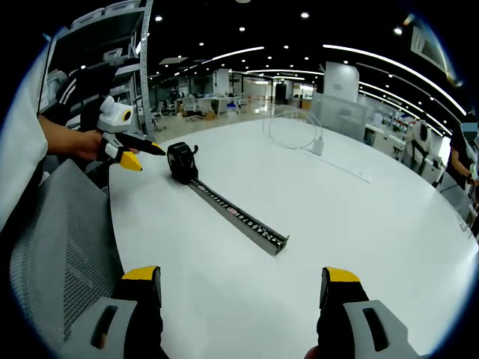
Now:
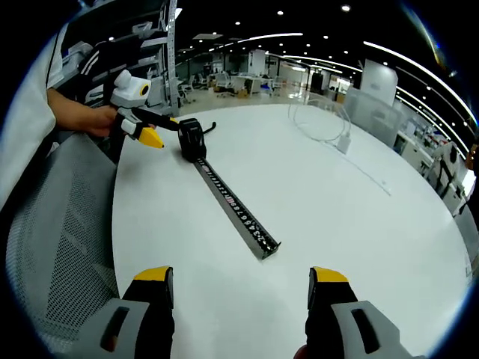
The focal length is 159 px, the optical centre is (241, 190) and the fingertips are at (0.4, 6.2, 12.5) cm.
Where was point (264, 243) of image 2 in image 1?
[274, 240]
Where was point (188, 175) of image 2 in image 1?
[185, 196]
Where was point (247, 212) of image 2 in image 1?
[251, 219]
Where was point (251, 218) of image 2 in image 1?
[257, 223]
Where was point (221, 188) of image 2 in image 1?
[221, 203]
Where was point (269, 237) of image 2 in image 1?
[277, 234]
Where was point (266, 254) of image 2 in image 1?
[279, 249]
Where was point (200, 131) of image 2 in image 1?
[190, 153]
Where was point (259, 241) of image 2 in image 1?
[269, 240]
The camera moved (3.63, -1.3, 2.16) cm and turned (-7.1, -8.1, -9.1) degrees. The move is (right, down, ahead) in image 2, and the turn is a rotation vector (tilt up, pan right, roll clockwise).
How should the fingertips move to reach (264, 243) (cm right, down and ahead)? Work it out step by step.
In image 1: (274, 240)
Lens distortion: small
Without the rotation = (274, 240) rotated by (7.1, 8.1, 9.1) degrees = (290, 227)
Disparity in x = 290 − 264 = 26 px
Pixels from centre = 290 − 241 = 49 px
Depth = (focal length × move right − pixels from centre × move ahead) / disparity = (159 × 3.63 − 49 × 2.16) / 26 = (577.17 − 105.84) / 26 = 471.33 / 26 = 18.1 cm
Right of the camera ≈ 2.7 cm
Down from the camera ≈ 6.4 cm
From the fingertips = (right, down, depth) − fingertips = (2.7, 6.4, 18.1) − (0.4, 6.2, 12.5) = (2.3, 0.2, 5.6) cm
Between the fingers? no
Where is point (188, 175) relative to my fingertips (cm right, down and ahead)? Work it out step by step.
In image 1: (185, 196)
Lens distortion: small
Without the rotation = (185, 196) rotated by (7.1, 8.1, 9.1) degrees = (210, 170)
Disparity in x = 210 − 188 = 22 px
Pixels from centre = 210 − 241 = -31 px
Depth = (focal length × move right − pixels from centre × move ahead) / disparity = (159 × 3.63 − (-31) × 2.16) / 22 = (577.17 − (-66.96)) / 22 = 644.13 / 22 = 29.3 cm
Right of the camera ≈ -10.2 cm
Down from the camera ≈ -2.9 cm
From the fingertips = (right, down, depth) − fingertips = (-10.2, -2.9, 29.3) − (0.4, 6.2, 12.5) = (-10.6, -9.1, 16.8) cm
Between the fingers? no
